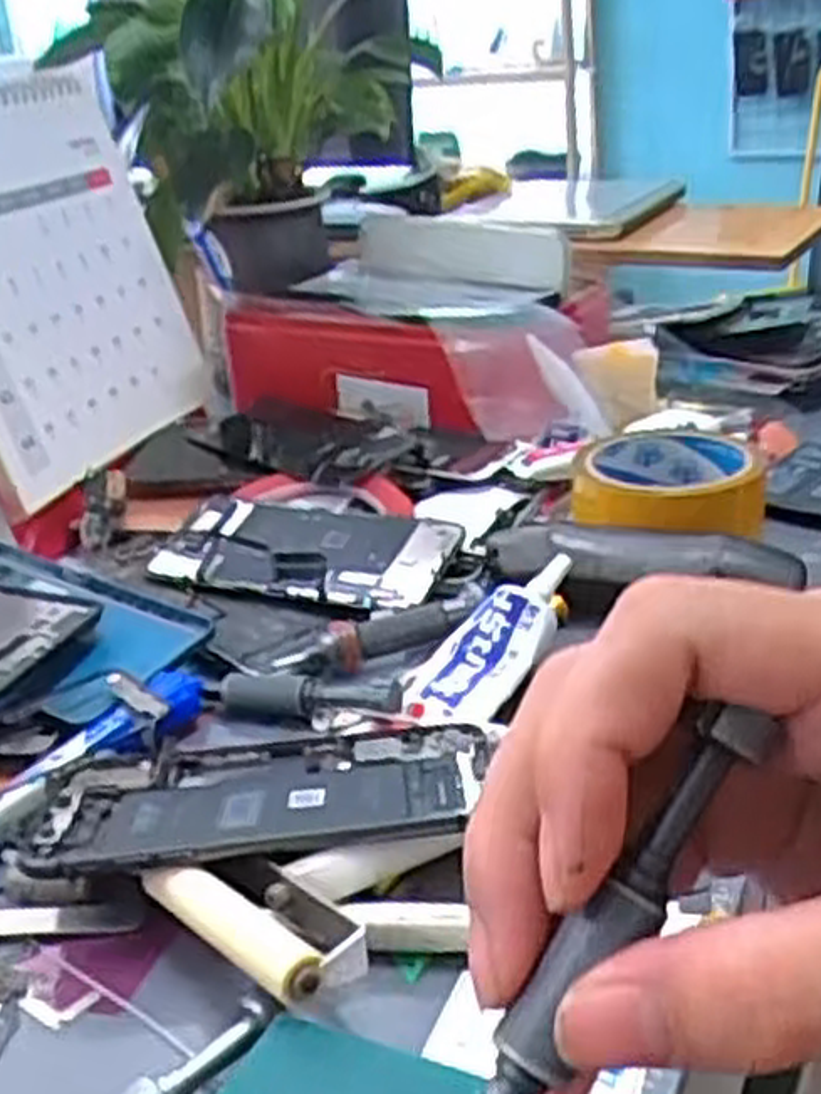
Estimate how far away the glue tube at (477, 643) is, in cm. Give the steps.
Opposite edges: (406, 717), (570, 557)
Physical size ≈ 9.3 cm
Size in pixels = √((570 - 406)² + (717 - 557)²) = 229 px
Focal length ≈ 1210 px
Depth = focal length × physical size / size in pixels = 1210 × 9.3 / 229 = 49.1 cm
